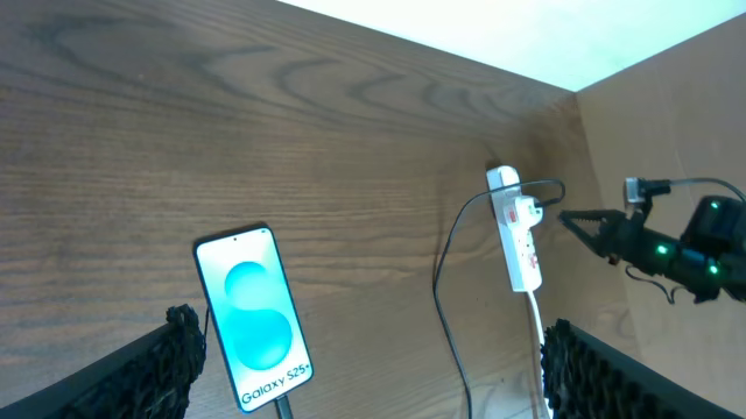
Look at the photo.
From the camera's view, which of left or right makes the statement 'the white adapter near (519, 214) lies to the ___ of the phone' true? Answer: right
If a spotlight sweeping sideways lit the white adapter first and then the phone, which way was it moving, left or right? Answer: left
If the gripper traveled in a straight line from the camera to each object, which trip would be longer, the phone or the white adapter? Answer: the white adapter
Which of the phone or the white adapter could a straight wire from the camera reach only using the longer length? Answer: the white adapter
